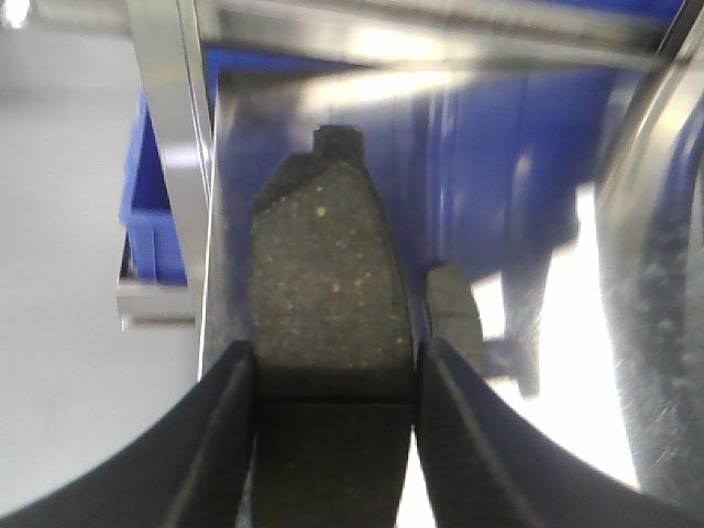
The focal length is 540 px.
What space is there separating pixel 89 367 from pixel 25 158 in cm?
83.5

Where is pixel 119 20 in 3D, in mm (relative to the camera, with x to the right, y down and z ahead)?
(-232, -236, 582)

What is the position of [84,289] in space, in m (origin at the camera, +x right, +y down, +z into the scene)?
(-0.639, 0.121, 1.381)

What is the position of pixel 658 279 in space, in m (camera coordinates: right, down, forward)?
(0.247, 0.029, 0.420)

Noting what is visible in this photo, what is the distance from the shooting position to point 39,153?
173.2cm

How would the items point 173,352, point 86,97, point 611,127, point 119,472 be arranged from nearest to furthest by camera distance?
point 119,472 < point 611,127 < point 173,352 < point 86,97

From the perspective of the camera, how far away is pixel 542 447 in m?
0.08

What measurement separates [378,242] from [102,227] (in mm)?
1566

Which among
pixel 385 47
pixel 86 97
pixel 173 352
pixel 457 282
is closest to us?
pixel 457 282

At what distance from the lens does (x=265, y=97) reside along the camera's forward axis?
1.824 feet

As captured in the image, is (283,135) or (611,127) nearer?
(283,135)

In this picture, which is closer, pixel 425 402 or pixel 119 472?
pixel 119 472

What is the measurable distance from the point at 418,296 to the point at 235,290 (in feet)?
0.43

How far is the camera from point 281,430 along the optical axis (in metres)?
0.11

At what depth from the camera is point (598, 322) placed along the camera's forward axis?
388 millimetres

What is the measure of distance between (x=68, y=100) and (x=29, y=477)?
4.366ft

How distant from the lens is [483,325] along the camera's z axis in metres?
0.38

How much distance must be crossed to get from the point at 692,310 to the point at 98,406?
3.718ft

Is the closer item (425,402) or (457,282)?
(425,402)

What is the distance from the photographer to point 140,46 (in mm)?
545

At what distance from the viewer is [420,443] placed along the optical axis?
11.0cm

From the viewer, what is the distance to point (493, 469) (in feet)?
0.23

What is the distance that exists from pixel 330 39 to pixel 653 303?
40.5cm
